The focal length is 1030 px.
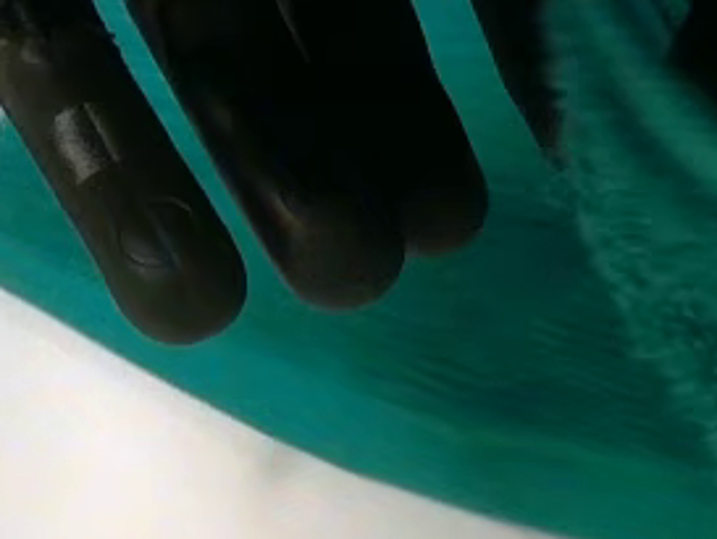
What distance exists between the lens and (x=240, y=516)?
9.62 inches

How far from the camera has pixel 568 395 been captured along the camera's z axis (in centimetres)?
19.2

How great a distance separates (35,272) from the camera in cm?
33.2

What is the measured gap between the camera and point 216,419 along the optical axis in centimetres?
25.8

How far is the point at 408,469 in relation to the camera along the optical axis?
0.21 metres

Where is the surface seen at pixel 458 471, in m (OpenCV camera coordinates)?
(0.020, 0.041, 0.206)

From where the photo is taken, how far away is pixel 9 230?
0.35m

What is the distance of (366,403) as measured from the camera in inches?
8.84

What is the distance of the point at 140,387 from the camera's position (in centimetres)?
28.2

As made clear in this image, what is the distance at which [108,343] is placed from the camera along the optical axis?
29.6 centimetres
